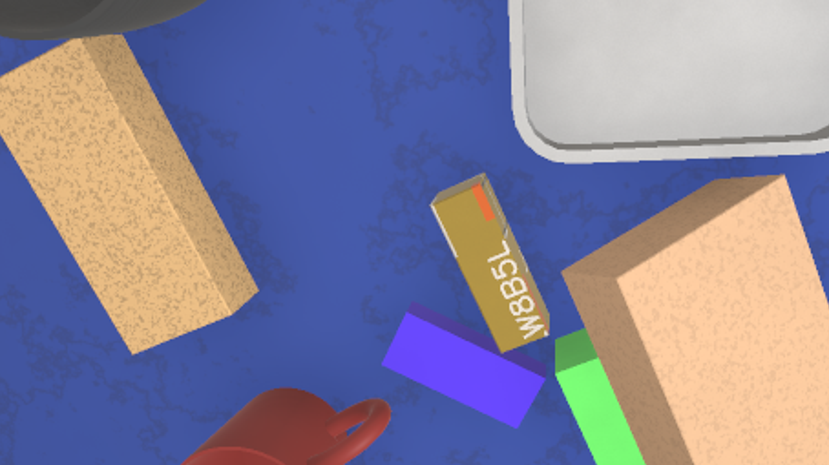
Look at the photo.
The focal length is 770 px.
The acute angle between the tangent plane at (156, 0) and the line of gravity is 3°.
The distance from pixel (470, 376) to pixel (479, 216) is 3.4 inches.
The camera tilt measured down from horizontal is 72°.
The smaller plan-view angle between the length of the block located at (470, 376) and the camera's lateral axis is 24°.
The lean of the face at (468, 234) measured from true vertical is 90°.
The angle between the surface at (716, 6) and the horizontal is 0°.
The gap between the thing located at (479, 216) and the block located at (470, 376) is 0.3 inches.
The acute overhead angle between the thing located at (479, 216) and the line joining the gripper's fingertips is 64°.
